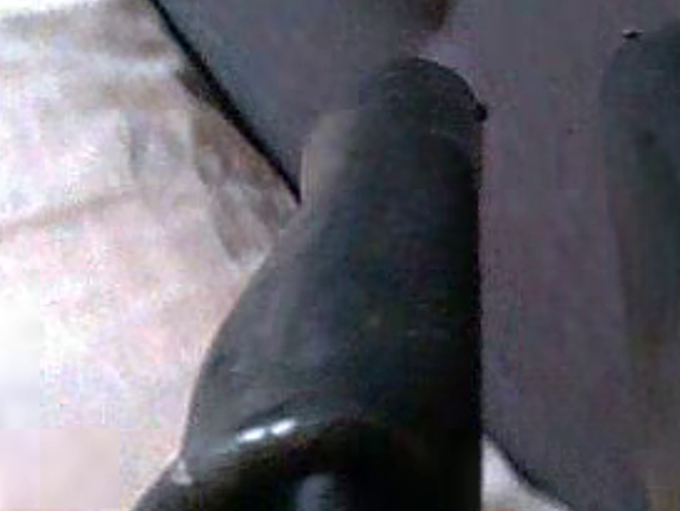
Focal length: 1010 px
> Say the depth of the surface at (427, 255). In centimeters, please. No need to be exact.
6 centimeters.
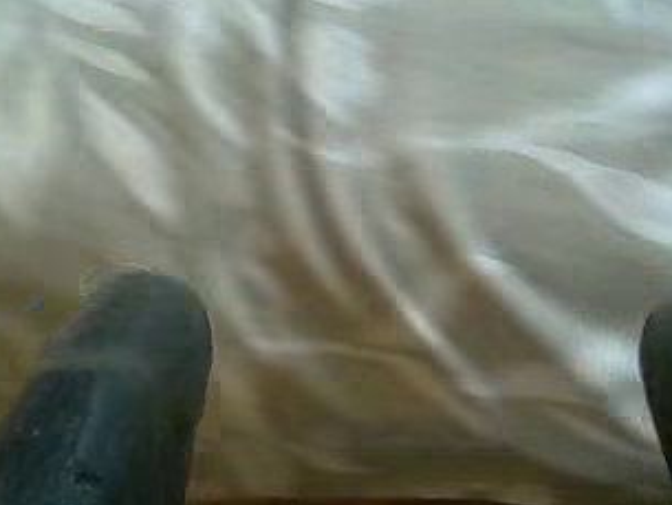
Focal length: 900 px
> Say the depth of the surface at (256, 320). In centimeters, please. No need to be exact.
27 centimeters.
